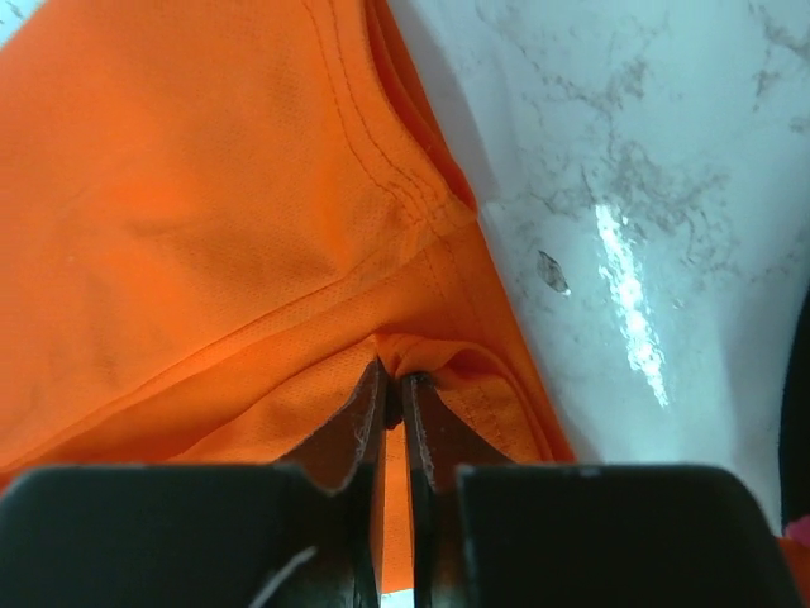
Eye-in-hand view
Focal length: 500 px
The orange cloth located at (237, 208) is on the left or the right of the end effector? left
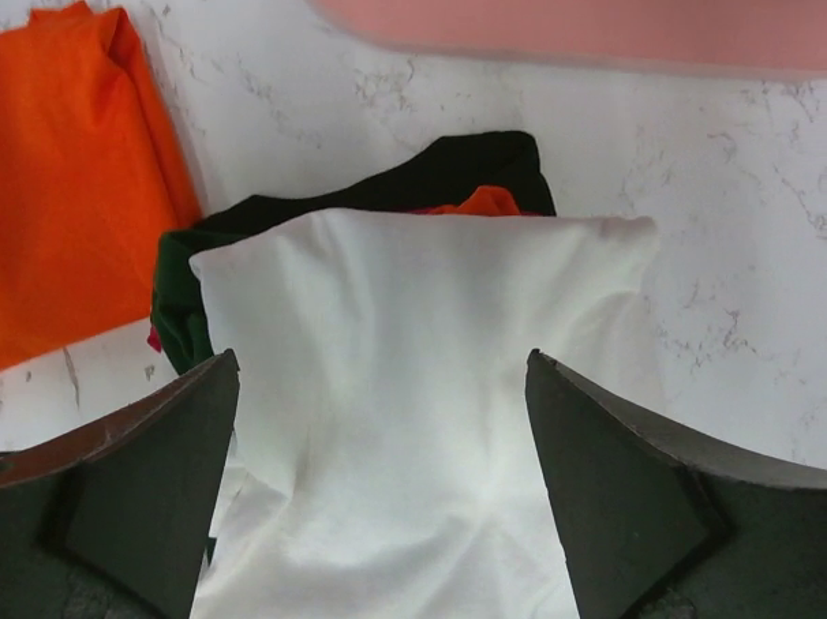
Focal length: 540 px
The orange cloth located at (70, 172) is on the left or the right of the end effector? left
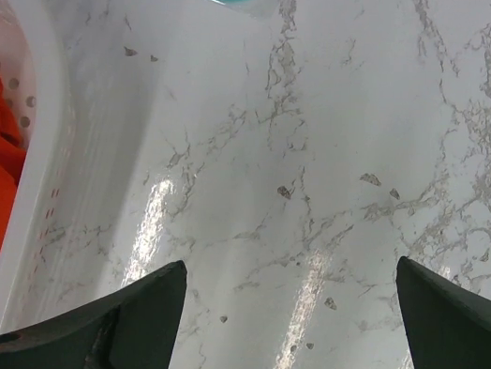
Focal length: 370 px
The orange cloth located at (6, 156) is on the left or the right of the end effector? left
